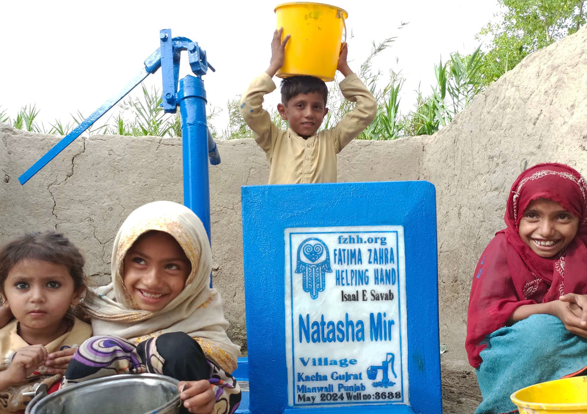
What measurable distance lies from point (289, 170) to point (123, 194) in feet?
4.52

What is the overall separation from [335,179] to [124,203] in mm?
1529

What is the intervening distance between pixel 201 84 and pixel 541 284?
1.57 meters

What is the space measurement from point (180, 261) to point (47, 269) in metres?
0.42

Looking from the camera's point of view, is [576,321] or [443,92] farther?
[443,92]

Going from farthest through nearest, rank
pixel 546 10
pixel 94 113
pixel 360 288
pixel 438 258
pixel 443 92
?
pixel 546 10, pixel 443 92, pixel 438 258, pixel 94 113, pixel 360 288

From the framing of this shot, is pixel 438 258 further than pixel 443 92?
No

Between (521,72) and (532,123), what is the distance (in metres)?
0.36

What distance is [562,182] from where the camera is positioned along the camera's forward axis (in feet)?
6.13

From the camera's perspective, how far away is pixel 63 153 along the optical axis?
3.63 m

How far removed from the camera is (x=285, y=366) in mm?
1940

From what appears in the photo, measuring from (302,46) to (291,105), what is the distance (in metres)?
0.36

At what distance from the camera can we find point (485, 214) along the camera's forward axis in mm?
3087

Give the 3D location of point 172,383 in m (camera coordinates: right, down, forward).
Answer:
(-0.29, 0.42, 1.31)

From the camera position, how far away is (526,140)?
8.91ft

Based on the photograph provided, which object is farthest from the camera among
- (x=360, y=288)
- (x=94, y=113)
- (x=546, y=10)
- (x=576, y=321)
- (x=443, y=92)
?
(x=546, y=10)

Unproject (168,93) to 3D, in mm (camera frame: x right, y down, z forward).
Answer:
(-560, -511, 2472)

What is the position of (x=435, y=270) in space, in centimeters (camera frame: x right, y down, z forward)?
(51, 23, 196)

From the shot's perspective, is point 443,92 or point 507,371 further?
point 443,92

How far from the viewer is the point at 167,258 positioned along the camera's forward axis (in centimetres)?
163

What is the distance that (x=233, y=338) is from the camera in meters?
3.74

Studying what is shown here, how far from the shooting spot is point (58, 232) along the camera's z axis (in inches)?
73.7

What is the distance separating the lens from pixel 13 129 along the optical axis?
11.8ft
